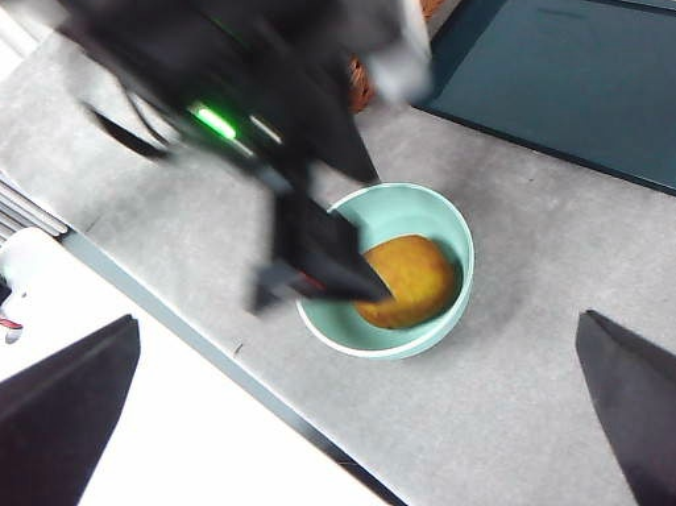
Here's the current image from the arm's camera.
### Would the gripper have to move left or right to meet the orange-brown fruit seen at (413, 276)?
right

### If I'm looking through this camera, how far away is the mint-green bowl seen at (448, 229)?
40.0 centimetres

### How much reach is still needed along the approach axis to get level with the plate seen at (600, 78)?
35.1 centimetres

### Is the plate seen at (600, 78) located on the left relative to the gripper in this image? Reply YES or NO.
NO

